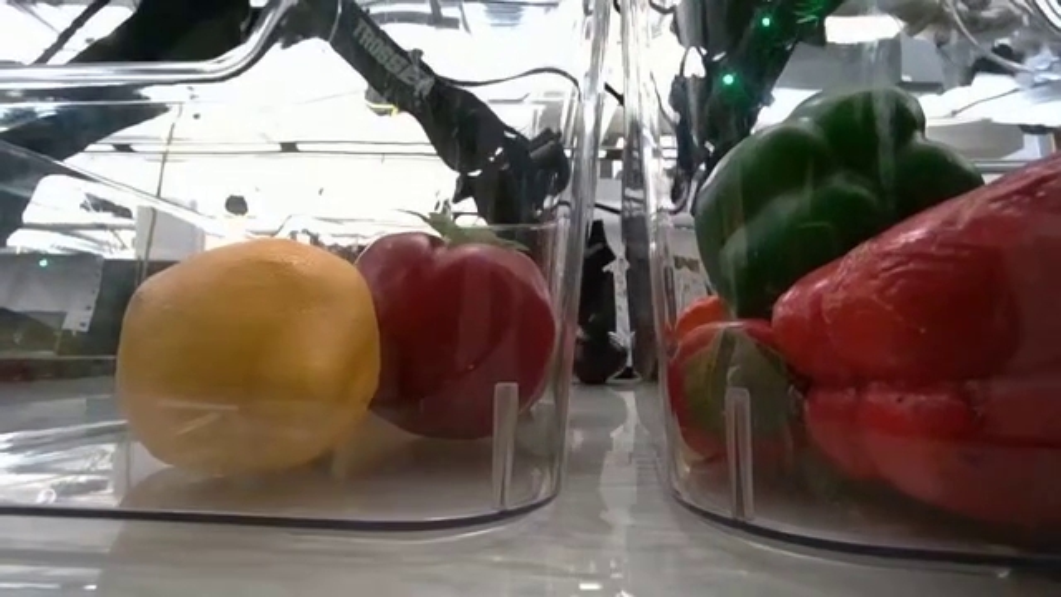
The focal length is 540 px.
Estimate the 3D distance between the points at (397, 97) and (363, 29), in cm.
6.5
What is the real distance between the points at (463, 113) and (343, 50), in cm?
12.4
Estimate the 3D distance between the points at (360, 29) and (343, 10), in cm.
2.1
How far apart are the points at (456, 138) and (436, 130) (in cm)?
2.6
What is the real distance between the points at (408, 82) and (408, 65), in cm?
1.7
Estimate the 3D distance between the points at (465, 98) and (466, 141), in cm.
4.3
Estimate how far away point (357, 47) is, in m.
0.50
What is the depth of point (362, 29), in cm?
50.5
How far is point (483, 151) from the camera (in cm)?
53.9
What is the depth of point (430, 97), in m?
0.53
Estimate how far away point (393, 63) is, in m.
0.52
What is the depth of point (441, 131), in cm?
53.0
